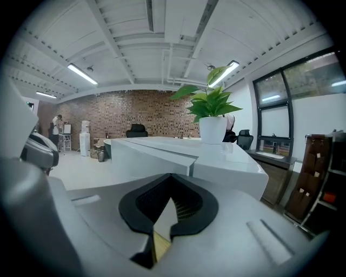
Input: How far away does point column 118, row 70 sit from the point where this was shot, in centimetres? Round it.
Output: 191 centimetres.
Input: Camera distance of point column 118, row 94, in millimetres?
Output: Depth: 2527 millimetres.
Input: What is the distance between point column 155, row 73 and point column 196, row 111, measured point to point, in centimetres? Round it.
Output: They're about 295 centimetres apart.
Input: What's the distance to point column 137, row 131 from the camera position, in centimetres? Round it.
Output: About 168 centimetres.
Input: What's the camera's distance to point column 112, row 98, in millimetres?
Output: Close to 2508 millimetres.
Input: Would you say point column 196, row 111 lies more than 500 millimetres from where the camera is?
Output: no
